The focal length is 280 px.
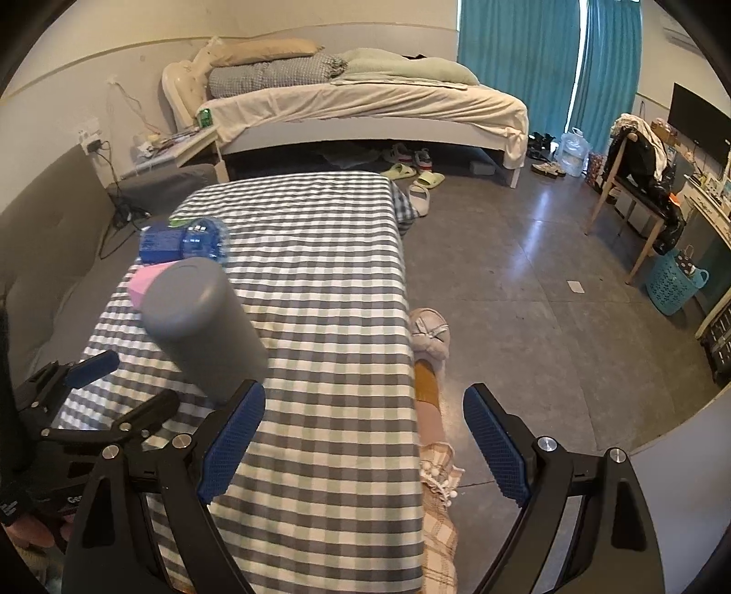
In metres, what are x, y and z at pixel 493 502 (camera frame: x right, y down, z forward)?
(0.328, 0.497, 0.535)

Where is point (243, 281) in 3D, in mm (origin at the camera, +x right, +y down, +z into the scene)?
(-134, -28, 292)

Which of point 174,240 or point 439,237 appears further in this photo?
point 439,237

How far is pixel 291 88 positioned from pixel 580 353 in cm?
187.8

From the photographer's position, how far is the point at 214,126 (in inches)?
45.91

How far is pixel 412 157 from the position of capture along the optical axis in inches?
63.25

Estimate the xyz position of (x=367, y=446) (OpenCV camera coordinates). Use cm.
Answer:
(0.2, 9.9, 18.3)

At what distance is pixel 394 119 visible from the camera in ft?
4.20

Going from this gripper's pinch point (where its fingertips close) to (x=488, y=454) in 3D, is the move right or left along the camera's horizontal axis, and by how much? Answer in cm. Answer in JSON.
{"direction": "right", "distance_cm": 4.2}

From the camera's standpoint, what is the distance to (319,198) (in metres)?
0.41

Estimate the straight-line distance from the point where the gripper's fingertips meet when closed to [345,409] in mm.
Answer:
85

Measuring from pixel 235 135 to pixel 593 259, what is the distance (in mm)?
2118

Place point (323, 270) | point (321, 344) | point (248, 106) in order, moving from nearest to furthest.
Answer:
point (321, 344) < point (323, 270) < point (248, 106)

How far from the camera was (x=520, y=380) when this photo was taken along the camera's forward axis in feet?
2.43

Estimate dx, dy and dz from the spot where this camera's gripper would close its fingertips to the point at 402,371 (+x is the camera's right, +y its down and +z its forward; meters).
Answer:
(0.030, 0.015, 0.093)

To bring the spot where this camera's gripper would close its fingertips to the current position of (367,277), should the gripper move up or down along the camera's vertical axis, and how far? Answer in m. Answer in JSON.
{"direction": "up", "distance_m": 0.067}

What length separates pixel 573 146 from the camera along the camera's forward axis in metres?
1.74

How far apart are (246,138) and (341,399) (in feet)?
5.51

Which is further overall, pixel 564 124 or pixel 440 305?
pixel 564 124

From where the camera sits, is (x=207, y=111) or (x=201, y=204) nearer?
(x=201, y=204)

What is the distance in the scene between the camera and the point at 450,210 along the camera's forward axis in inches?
52.41

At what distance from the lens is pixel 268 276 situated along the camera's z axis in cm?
29.7

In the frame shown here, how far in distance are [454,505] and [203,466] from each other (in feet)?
2.32

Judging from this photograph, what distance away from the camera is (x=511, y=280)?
1010 mm

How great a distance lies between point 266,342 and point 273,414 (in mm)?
69

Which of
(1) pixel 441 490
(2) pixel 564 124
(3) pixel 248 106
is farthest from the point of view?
(2) pixel 564 124

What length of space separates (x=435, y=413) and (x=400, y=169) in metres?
1.49
